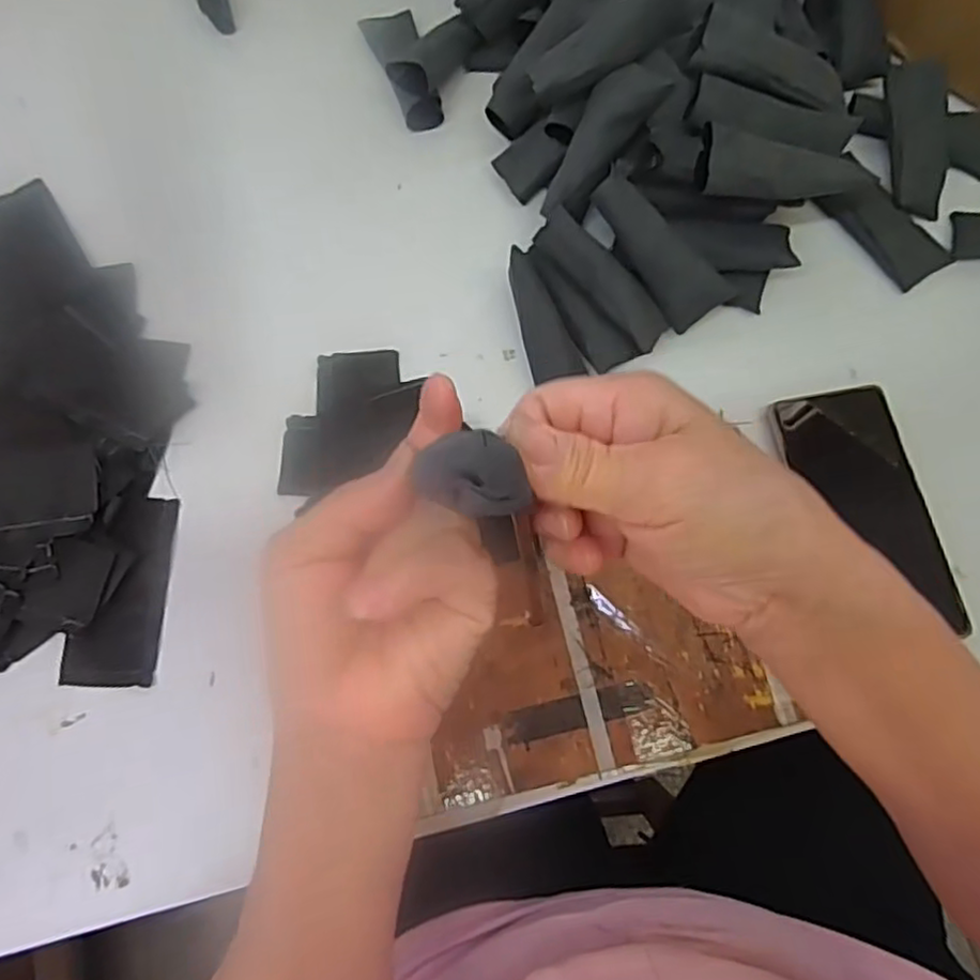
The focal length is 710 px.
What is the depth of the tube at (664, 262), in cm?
44.6
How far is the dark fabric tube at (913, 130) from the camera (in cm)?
48.8
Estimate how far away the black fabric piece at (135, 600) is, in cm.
42.8
